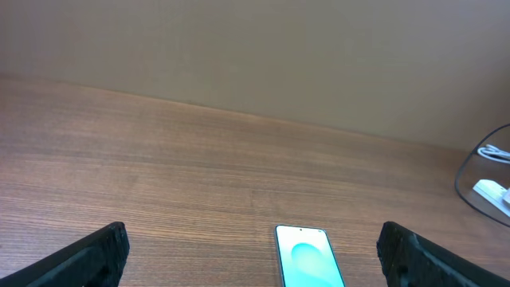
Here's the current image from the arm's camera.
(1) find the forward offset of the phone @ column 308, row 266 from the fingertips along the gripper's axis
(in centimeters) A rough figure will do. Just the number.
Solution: 13
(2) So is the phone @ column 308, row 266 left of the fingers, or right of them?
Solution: right
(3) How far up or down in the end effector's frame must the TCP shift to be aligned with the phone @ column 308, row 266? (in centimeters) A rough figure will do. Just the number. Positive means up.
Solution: -18
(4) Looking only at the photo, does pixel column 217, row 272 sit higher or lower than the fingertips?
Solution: lower
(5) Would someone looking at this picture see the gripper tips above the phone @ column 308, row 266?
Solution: yes
